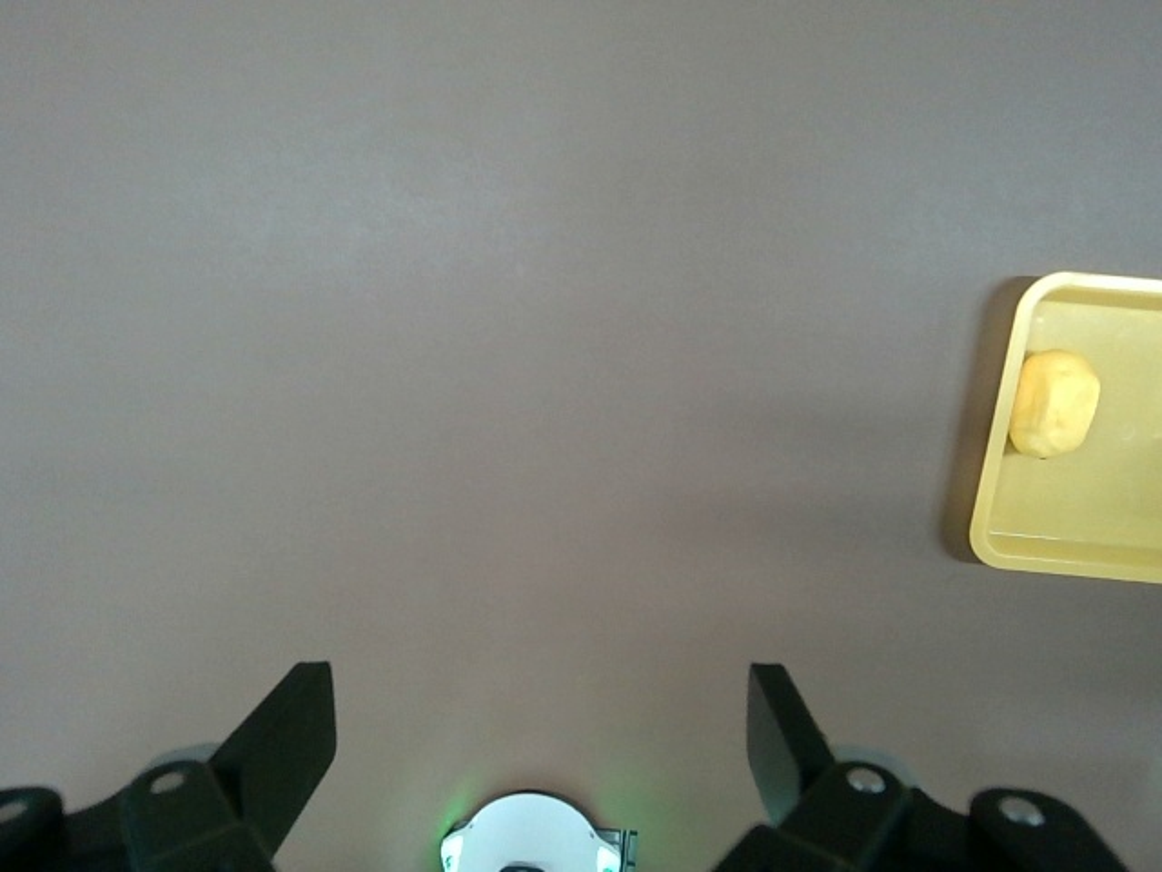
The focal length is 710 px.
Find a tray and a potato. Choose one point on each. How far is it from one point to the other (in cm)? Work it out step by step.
Tray: pixel (1079, 513), depth ≈ 62.8 cm
Potato: pixel (1059, 389), depth ≈ 57.4 cm
Gap across the image ≈ 12.0 cm
Depth gap = 62.8 − 57.4 = 5.4 cm
Straight-line distance = √(gap across the image² + depth gap²) = √(12.0² + 5.4²) = 13.2 cm
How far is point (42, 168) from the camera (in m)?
0.62
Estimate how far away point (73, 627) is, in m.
0.70
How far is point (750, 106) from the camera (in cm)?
57.6
